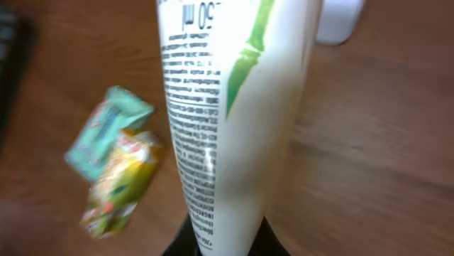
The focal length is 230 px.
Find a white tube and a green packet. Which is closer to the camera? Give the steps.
White tube: pixel (237, 42), depth ≈ 4.9 cm
Green packet: pixel (122, 112), depth ≈ 31.5 cm
Depths: 4.9 < 31.5
Closer to the camera: white tube
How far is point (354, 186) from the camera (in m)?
0.24
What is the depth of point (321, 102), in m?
0.26
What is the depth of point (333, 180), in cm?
24.4
